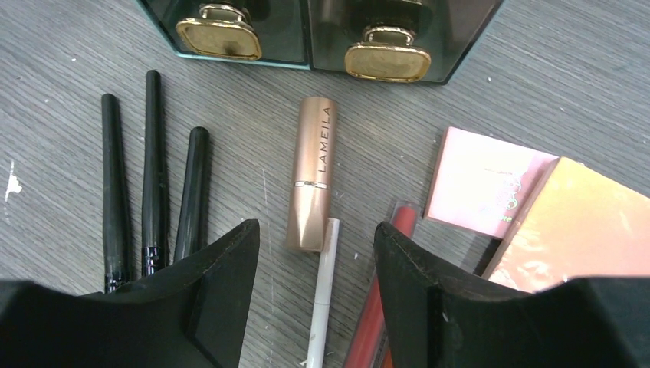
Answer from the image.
1. Turn the photo upside down with a half-turn. Is the pink palette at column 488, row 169 then to the right or left of the gold knob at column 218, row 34?
left
2. If the pink palette were shoved to the left across the picture, would it head toward the edge or the middle?
the middle
3. For someone standing behind the camera and looking the same way, is the gold knob to their left or right?
left
4. Pulling a blind down over this picture from the top, which disappears first: the pink palette or the gold knob?
the gold knob
